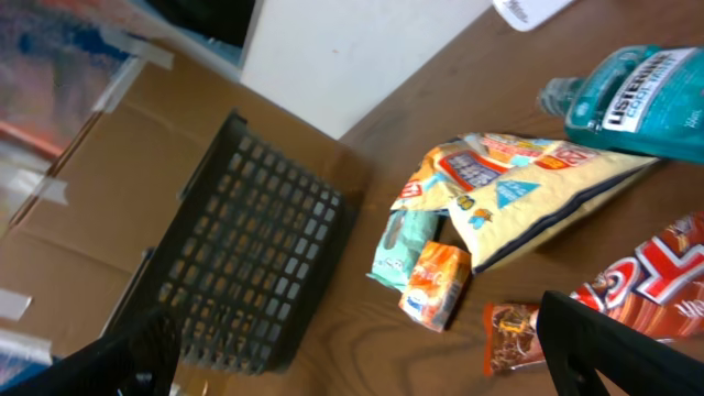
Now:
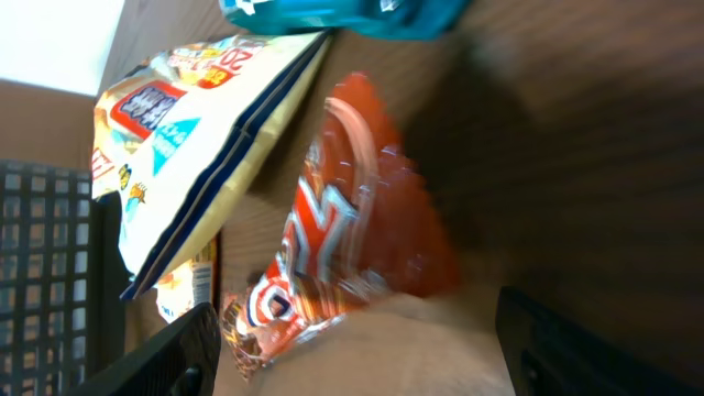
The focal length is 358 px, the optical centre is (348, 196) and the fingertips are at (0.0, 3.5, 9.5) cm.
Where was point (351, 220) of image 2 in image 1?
out of view
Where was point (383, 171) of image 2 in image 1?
out of view
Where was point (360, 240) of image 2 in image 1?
out of view
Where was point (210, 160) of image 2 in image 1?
[552, 210]
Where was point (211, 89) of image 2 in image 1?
[550, 170]
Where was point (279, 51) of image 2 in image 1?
[611, 161]
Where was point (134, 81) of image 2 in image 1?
[455, 147]
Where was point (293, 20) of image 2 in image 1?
[627, 145]
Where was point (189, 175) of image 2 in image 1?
[531, 215]
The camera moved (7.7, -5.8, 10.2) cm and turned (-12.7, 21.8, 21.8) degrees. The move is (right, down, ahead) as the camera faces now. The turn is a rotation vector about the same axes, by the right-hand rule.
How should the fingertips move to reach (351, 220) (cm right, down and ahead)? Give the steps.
Same point in image 1: out of view, so can't triangulate
Depth by eye ≈ 8.2 cm
Right of the camera = (x − centre x) × depth ÷ focal length = (351 − 348) × 8.2 ÷ 358 = 0.1 cm
Down from the camera = (y − centre y) × depth ÷ focal length = (220 − 196) × 8.2 ÷ 358 = 0.5 cm
From the fingertips = (right, down, depth) − fingertips = (0.1, 0.5, 8.2) − (0.0, 3.5, 9.5) = (0.1, -3.0, -1.3) cm
If I closed now, would that point be between the fingertips? no
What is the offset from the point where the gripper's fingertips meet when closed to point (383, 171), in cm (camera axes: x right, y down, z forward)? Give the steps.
Same point in image 1: out of view, so can't triangulate
Depth by eye ≈ 7.7 cm
Right of the camera = (x − centre x) × depth ÷ focal length = (383 − 348) × 7.7 ÷ 358 = 0.8 cm
Down from the camera = (y − centre y) × depth ÷ focal length = (171 − 196) × 7.7 ÷ 358 = -0.5 cm
From the fingertips = (right, down, depth) − fingertips = (0.8, -0.5, 7.7) − (0.0, 3.5, 9.5) = (0.8, -4.0, -1.8) cm
If I closed now, would that point be between the fingertips? no
